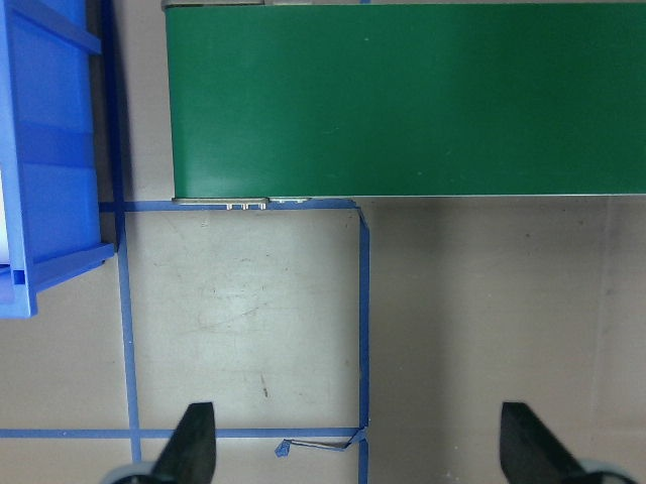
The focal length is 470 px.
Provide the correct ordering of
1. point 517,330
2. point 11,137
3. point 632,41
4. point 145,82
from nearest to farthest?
point 11,137 → point 632,41 → point 145,82 → point 517,330

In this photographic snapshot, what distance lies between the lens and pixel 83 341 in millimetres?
479

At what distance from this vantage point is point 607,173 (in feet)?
1.26

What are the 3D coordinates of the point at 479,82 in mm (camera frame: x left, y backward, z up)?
(-124, -378, 131)

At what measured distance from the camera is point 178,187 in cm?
39.0

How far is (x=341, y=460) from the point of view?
1.628 ft

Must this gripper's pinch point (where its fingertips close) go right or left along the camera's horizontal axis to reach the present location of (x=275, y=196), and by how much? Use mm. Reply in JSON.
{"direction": "left", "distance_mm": 54}

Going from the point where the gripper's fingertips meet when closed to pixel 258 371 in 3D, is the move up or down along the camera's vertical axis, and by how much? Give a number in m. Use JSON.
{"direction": "down", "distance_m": 0.074}

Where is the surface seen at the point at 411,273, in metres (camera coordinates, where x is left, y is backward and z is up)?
(-0.086, -0.468, -0.030)

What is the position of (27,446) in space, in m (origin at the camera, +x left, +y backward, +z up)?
(0.317, -0.495, -0.215)

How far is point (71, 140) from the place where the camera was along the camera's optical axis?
1.332 feet

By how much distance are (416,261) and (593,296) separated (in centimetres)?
18.3

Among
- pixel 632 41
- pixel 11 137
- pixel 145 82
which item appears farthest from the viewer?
pixel 145 82

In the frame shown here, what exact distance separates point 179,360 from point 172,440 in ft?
1.25

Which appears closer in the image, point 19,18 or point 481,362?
point 19,18

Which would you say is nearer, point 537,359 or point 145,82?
point 145,82

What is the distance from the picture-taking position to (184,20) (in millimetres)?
369

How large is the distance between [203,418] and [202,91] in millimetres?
307

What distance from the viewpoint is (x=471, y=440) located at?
49.3 centimetres

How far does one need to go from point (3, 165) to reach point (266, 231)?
0.725 feet

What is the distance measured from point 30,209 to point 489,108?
14.28 inches

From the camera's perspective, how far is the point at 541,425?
129 mm

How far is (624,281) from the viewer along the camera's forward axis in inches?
18.48

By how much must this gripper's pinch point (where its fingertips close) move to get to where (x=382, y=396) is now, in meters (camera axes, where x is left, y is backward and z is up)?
(-0.046, -0.326, -0.101)

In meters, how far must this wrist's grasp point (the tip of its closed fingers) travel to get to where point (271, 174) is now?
0.26

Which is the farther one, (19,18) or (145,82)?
(145,82)

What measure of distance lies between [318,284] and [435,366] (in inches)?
5.82
